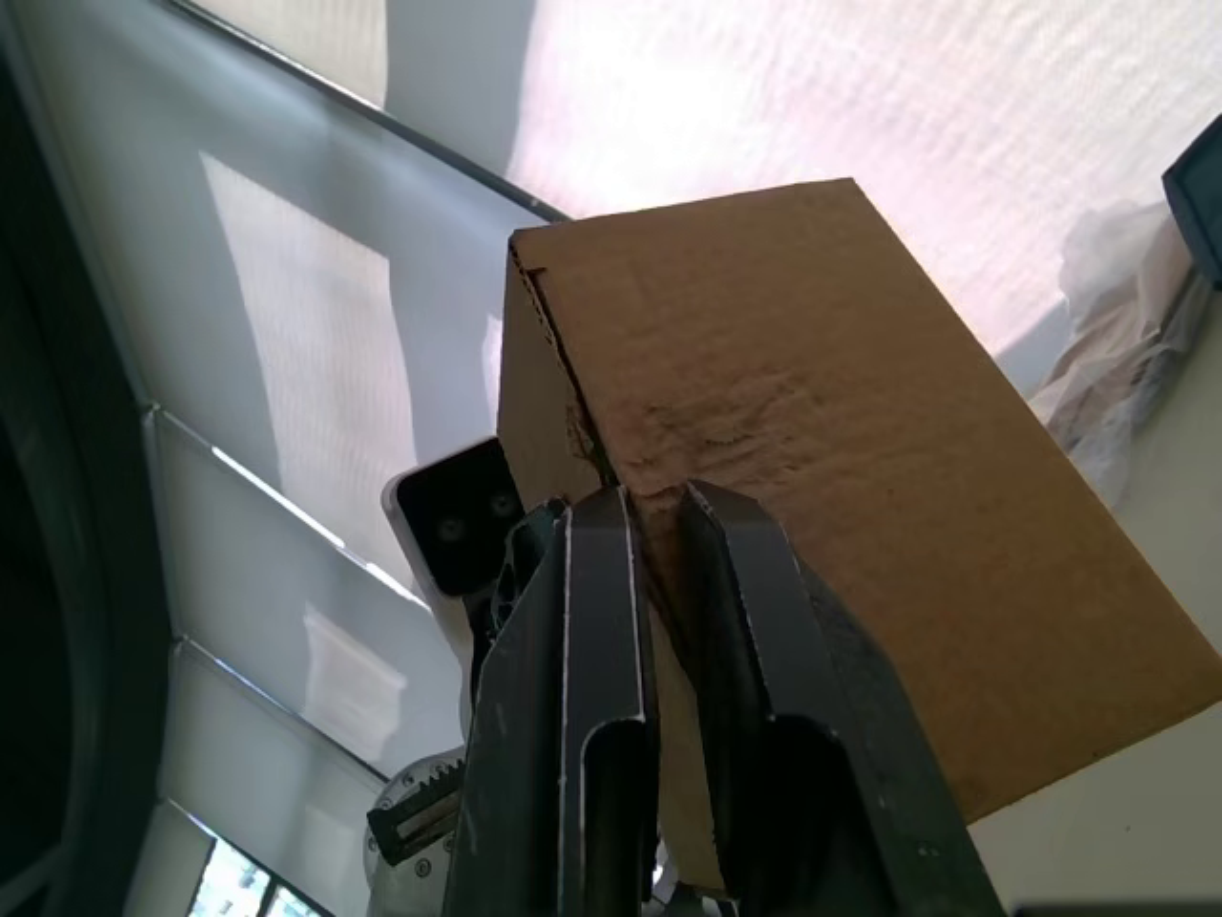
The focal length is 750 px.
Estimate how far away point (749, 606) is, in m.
0.071
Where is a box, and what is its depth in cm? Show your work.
Pixel: (757, 344)
Edge pixels: (711, 201), (972, 818)
Span in the image = sqrt((972 - 711)^2 + (818 - 201)^2) = 670 px
True span: about 10.5 cm
Distance from the camera = focal length * true span / span in the image = 750 * 10.5 / 670 = 11.8 cm
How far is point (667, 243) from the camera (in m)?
0.129
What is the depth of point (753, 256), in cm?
13.2
